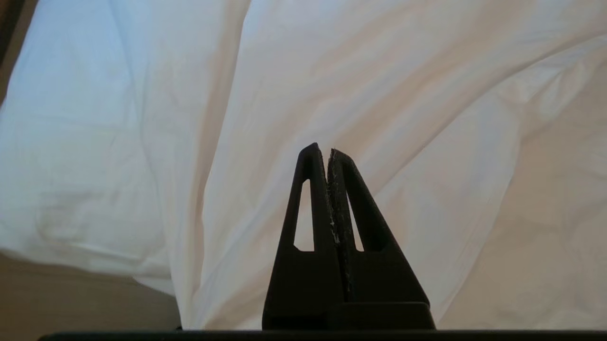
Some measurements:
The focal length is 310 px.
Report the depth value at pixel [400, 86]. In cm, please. Its depth is about 28.1 cm.
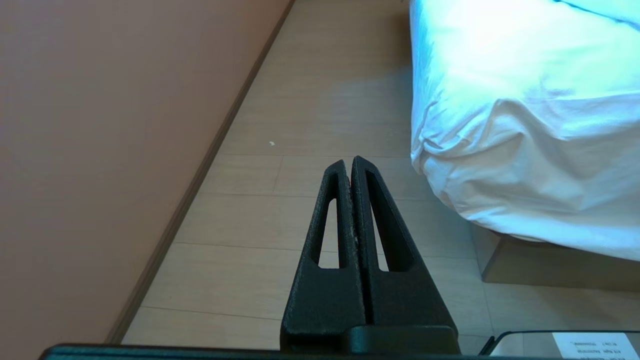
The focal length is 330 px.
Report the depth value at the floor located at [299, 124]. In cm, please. Its depth is about 134.1 cm.
